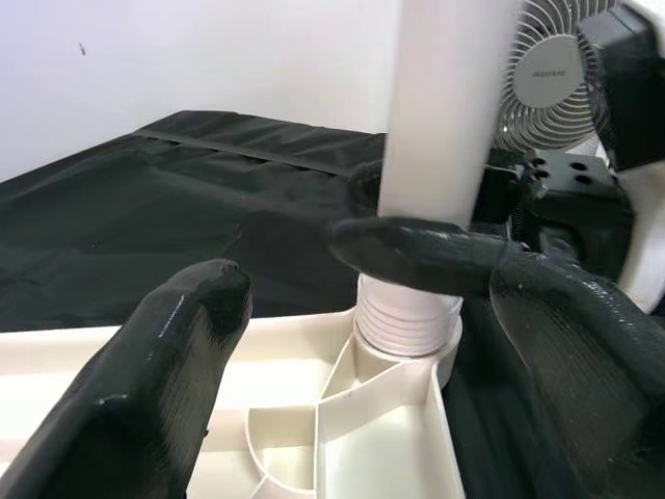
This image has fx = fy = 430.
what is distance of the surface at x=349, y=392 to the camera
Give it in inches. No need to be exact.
From where the picture was taken, the surface at x=349, y=392 is about 7 in away.

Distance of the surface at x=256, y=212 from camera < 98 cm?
Yes.

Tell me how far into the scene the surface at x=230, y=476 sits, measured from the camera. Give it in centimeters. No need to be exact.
In this image, the depth of the surface at x=230, y=476 is roughly 18 cm.

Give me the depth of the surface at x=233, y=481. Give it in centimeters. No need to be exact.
The surface at x=233, y=481 is at a depth of 17 cm.

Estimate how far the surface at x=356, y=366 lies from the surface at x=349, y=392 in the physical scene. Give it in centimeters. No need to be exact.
From the surface at x=349, y=392 to the surface at x=356, y=366 it is 3 cm.

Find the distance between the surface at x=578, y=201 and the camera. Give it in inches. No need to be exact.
The camera sees the surface at x=578, y=201 at a depth of 6 in.

